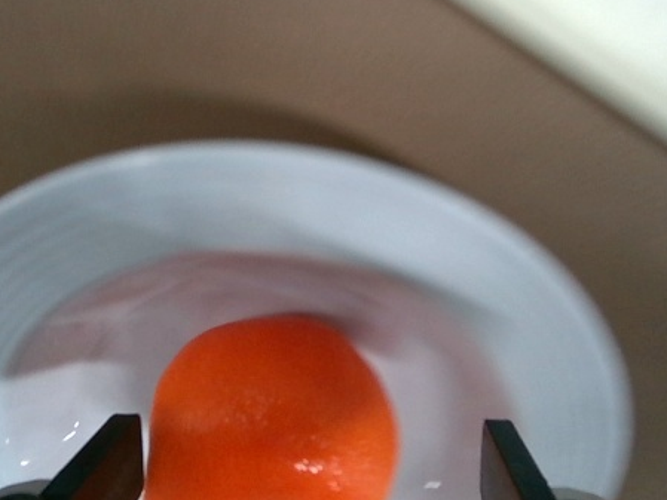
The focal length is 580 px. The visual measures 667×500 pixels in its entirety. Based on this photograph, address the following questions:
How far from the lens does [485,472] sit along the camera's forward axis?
148mm

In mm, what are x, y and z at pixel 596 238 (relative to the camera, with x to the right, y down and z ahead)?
(77, -4, 167)

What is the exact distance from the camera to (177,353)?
0.178 meters

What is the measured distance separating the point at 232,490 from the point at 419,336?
0.068 m

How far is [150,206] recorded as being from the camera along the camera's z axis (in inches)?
5.65

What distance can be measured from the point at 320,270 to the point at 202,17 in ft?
0.238

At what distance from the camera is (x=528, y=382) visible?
0.564 ft

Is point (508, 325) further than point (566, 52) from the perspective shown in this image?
Yes

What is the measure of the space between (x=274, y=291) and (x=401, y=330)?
0.040 meters

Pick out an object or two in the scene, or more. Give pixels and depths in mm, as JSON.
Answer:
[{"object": "pale plate", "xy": [315, 190], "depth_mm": 144}, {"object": "orange", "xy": [272, 442], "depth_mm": 141}]

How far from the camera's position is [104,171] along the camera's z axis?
136mm

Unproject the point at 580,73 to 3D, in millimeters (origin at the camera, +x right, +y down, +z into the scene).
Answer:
(63, -45, 143)

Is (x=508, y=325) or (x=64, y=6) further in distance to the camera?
(x=508, y=325)

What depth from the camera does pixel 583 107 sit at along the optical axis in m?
0.148

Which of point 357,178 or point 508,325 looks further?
point 508,325

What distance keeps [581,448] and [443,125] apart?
11.1cm

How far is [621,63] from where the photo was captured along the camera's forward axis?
5.55 inches

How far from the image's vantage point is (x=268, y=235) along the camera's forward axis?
6.00 inches
